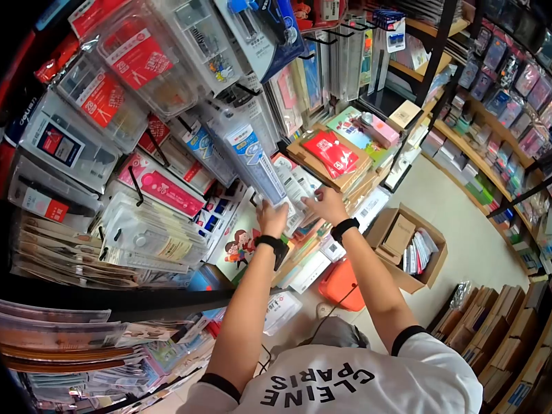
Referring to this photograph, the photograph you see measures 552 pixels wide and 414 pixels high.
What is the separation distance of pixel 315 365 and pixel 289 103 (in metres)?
0.472

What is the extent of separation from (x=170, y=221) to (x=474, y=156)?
68.71 inches

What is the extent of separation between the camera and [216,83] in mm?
175

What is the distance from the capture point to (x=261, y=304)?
35.9 cm

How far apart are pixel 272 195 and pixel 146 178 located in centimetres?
23.2

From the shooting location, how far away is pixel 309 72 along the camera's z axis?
38.8cm

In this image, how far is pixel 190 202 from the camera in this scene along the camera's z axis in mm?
387

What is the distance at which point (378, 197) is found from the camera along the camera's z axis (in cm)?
122.7

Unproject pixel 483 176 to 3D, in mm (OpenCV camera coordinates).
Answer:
(1587, -269, 1027)

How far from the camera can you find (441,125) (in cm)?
108.2

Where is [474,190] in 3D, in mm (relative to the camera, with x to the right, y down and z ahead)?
(1533, -157, 1095)

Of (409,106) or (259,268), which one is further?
(409,106)

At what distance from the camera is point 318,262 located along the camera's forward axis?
1.169 meters

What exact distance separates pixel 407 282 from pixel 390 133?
2.939 ft

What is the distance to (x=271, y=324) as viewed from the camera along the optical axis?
1.077 meters

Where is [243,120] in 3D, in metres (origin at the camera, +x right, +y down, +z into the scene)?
(-0.044, -0.114, 0.260)

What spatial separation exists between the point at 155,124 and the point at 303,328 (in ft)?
4.387

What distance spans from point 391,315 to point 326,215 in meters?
0.246

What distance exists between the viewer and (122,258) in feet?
0.763
